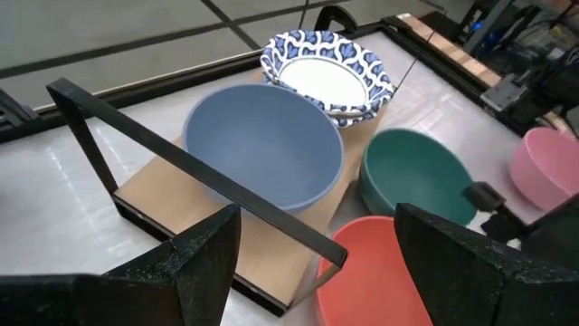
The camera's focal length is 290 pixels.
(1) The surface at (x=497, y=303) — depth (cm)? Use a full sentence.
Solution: Along the camera's viewing axis, the surface at (x=497, y=303) is 6.0 cm out.
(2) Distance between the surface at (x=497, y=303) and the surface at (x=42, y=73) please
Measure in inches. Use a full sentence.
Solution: In the real scene, the surface at (x=497, y=303) and the surface at (x=42, y=73) are separated by 87.3 in, point to point.
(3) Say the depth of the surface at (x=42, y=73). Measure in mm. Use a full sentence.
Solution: Measured from the camera, the surface at (x=42, y=73) is 1641 mm away.
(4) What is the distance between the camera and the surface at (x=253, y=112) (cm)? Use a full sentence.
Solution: Seen from the camera, the surface at (x=253, y=112) lies at a depth of 32.7 cm.
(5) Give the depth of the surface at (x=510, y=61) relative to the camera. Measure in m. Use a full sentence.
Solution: The range from the camera to the surface at (x=510, y=61) is 2.693 m.
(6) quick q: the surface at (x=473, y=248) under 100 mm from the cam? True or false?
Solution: True.
